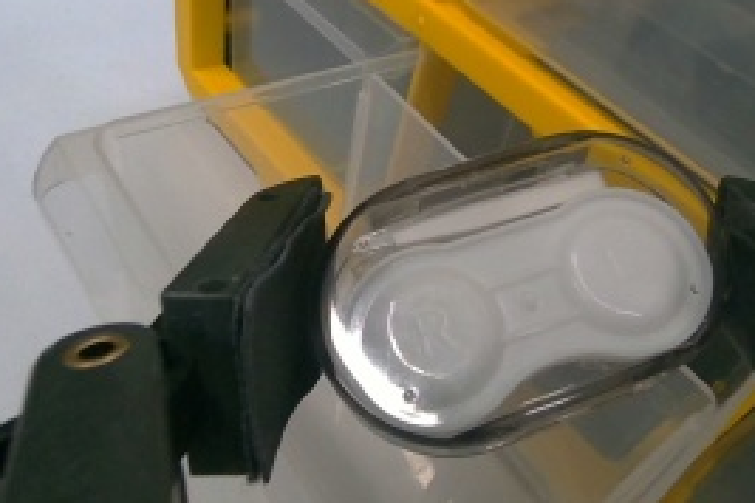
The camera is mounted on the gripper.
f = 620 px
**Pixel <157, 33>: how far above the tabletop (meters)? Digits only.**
0.00

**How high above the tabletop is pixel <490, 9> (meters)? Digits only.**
0.12

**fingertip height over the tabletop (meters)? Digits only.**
0.12

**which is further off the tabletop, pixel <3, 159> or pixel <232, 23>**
pixel <232, 23>

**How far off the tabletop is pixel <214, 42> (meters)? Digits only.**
0.04

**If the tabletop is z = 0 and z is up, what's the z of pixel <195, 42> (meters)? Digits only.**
0.04

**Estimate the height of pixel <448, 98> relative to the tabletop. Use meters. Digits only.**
0.09

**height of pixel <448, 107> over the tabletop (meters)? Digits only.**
0.09

